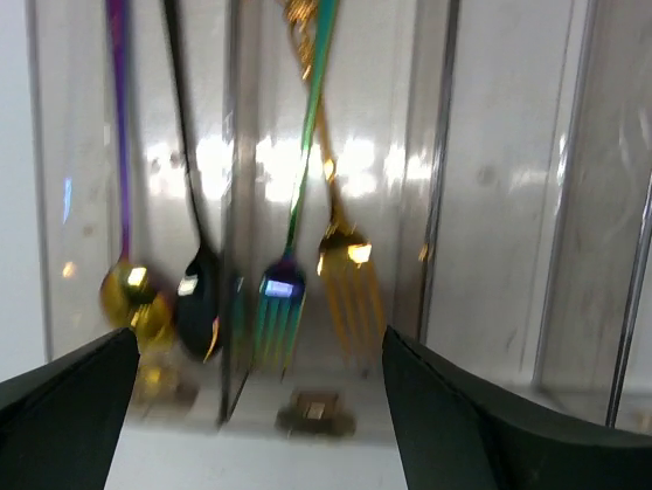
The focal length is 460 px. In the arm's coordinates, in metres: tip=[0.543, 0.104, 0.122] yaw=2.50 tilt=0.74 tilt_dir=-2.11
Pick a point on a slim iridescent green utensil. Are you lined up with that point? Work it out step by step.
Slim iridescent green utensil: pixel (284, 280)
Going straight down, the gripper lands at: (282, 295)
Gap right in the picture ≈ 0.000 m
Gap up in the picture ≈ 0.008 m
Picture right, in the arm's axes = (cos(yaw), sin(yaw)) = (cos(2.50), sin(2.50)) = (-0.801, 0.598)
Picture up, in the arm's axes = (-sin(yaw), cos(yaw)) = (-0.598, -0.801)
Move = gap right × picture right + gap up × picture up = 0.000 × (-0.801, 0.598) + 0.008 × (-0.598, -0.801) = (-0.005, -0.006) m
Goal = tip + move = (0.543, 0.104) + (-0.005, -0.006) = (0.538, 0.098) m
Distance to move = √((-0.005)² + (-0.006)²) = 0.008 m
Lined up (within 0.02 m)? 0.008 < 0.02, so yes
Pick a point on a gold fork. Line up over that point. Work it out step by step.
Gold fork: pixel (346, 271)
Going straight down, the gripper lands at: (282, 295)
Gap right in the picture ≈ 0.032 m
Gap up in the picture ≈ 0.012 m
Picture right, in the arm's axes = (cos(yaw), sin(yaw)) = (cos(2.50), sin(2.50)) = (-0.801, 0.598)
Picture up, in the arm's axes = (-sin(yaw), cos(yaw)) = (-0.598, -0.801)
Move = gap right × picture right + gap up × picture up = 0.032 × (-0.801, 0.598) + 0.012 × (-0.598, -0.801) = (-0.033, 0.010) m
Goal = tip + move = (0.543, 0.104) + (-0.033, 0.010) = (0.510, 0.114) m
Distance to move = √((-0.033)² + 0.010²) = 0.034 m
Already lined up (within 0.02 m)? 0.034 ≥ 0.02, so no
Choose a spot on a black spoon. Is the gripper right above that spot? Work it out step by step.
Black spoon: pixel (196, 322)
Going straight down, the gripper lands at: (282, 295)
Gap right in the picture ≈ -0.044 m
Gap up in the picture ≈ -0.014 m
Picture right, in the arm's axes = (cos(yaw), sin(yaw)) = (cos(2.50), sin(2.50)) = (-0.801, 0.598)
Picture up, in the arm's axes = (-sin(yaw), cos(yaw)) = (-0.598, -0.801)
Move = gap right × picture right + gap up × picture up = -0.044 × (-0.801, 0.598) + (-0.014) × (-0.598, -0.801) = (0.044, -0.015) m
Goal = tip + move = (0.543, 0.104) + (0.044, -0.015) = (0.587, 0.089) m
Distance to move = √(0.044² + (-0.015)²) = 0.046 m
Lined up (within 0.02 m)? 0.046 ≥ 0.02, so no
